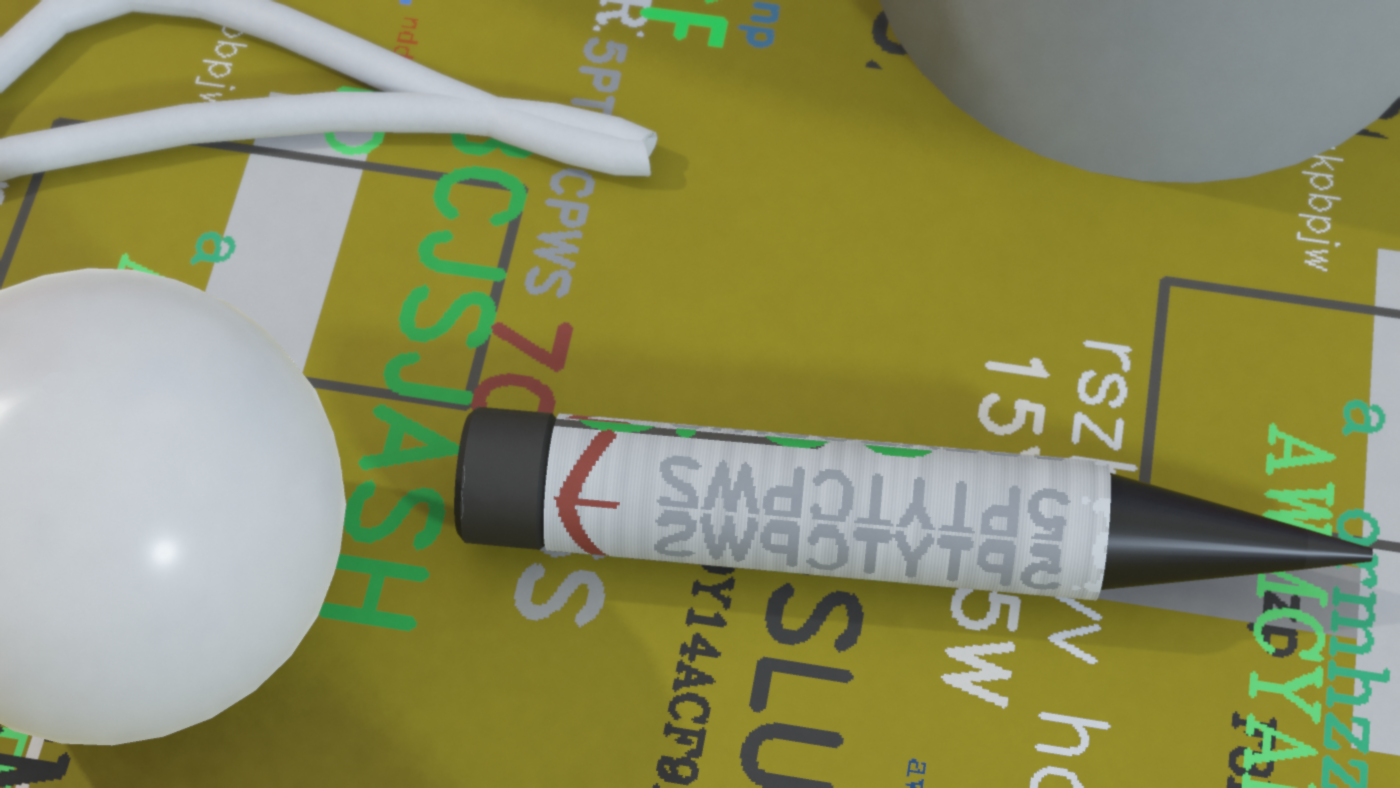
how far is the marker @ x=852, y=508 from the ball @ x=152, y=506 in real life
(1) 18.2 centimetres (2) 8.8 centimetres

(2)

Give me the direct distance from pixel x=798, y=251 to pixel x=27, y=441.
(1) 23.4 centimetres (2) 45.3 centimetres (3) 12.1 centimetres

(3)

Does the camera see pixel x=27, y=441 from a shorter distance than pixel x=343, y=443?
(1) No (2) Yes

(2)

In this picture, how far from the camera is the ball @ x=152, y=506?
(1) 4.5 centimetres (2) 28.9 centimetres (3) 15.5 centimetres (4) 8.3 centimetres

(2)

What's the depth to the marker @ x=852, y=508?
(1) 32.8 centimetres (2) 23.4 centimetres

(1)

